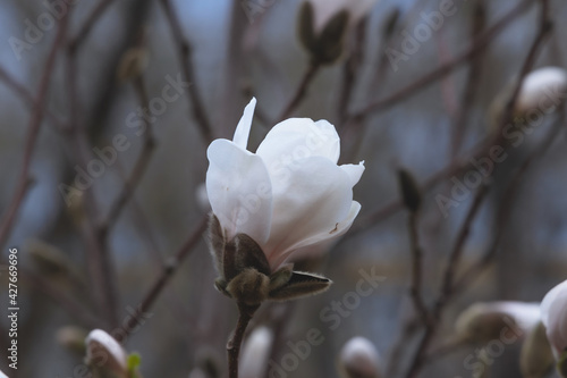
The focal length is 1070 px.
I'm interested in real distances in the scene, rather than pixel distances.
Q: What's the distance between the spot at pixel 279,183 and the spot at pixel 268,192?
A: 0.6 cm
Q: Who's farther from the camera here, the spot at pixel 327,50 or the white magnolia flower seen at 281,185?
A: the spot at pixel 327,50
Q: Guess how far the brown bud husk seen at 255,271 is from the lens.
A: 35.7 cm
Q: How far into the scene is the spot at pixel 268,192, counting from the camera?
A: 35.1 cm
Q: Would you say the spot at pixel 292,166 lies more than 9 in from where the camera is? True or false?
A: true
